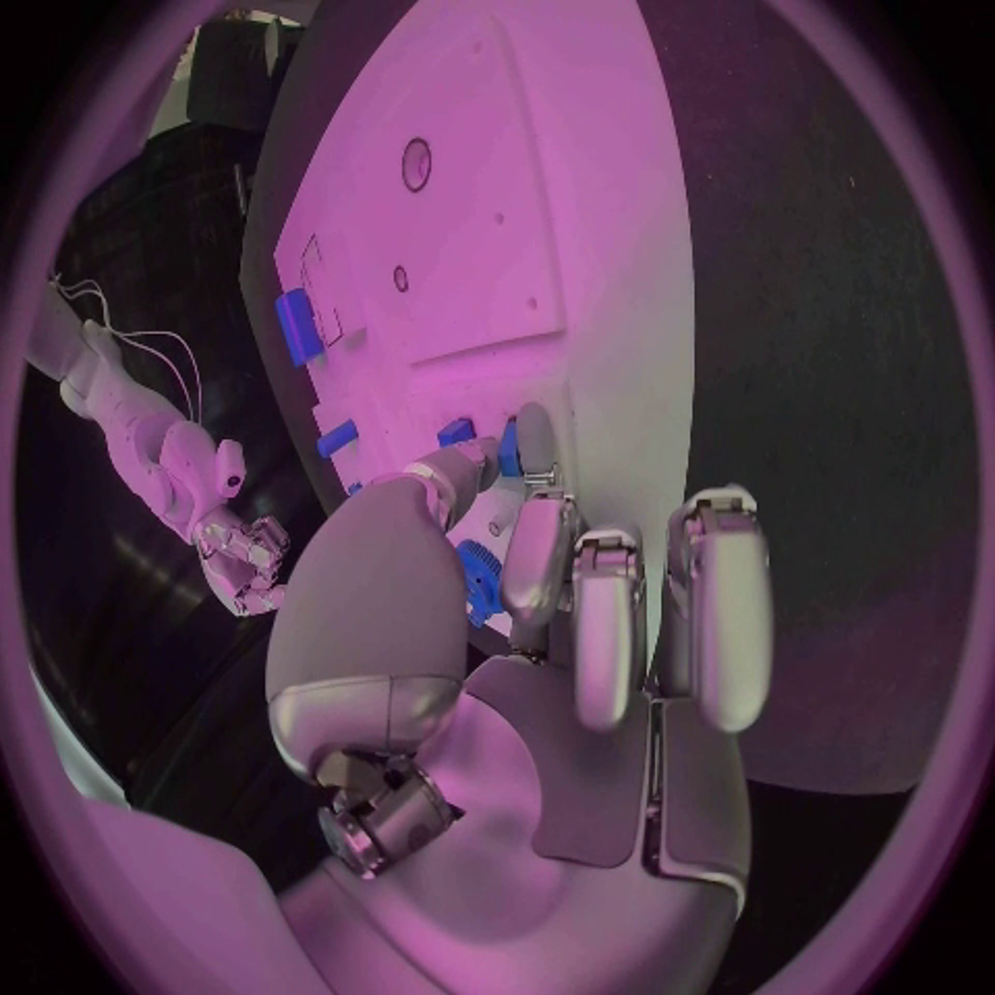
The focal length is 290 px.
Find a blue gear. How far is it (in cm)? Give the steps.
Pixel: (481, 569)
Endpoints: (476, 542), (489, 616)
Size in pixels = sqrt((489 - 476)^2 + (616 - 542)^2) = 75 px
True size: about 5.5 cm
Distance from the camera = focal length * true size / size in pixels = 290 * 5.5 / 75 = 21.3 cm
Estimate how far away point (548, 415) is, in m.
0.130
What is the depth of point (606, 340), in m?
0.103
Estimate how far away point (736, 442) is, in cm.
9.1
